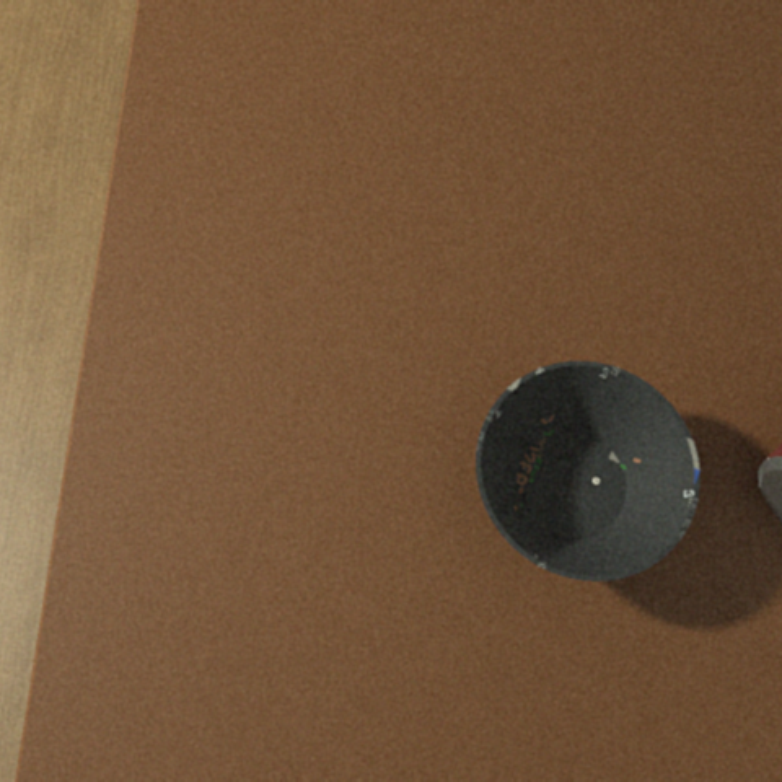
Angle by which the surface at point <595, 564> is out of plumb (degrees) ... 33°
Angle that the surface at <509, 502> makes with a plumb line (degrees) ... 35°
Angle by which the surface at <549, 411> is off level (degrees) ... 55°
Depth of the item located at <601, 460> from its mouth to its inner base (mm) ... 34 mm
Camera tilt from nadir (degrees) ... 19°
